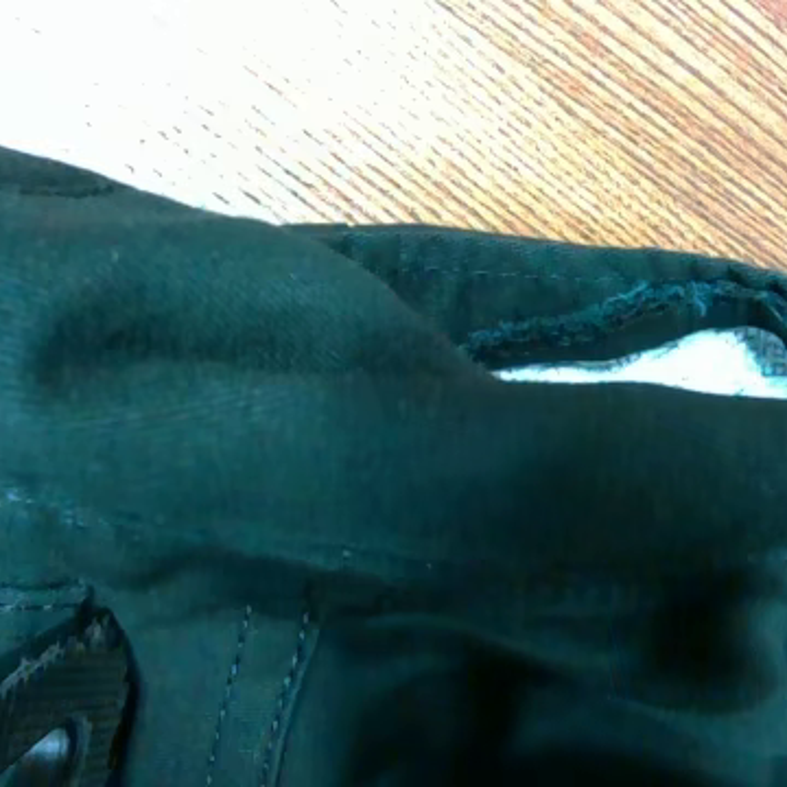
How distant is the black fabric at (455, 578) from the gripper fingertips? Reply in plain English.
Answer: Distance from the claw tips to the black fabric at (455, 578) is estimated at 1.6 cm.
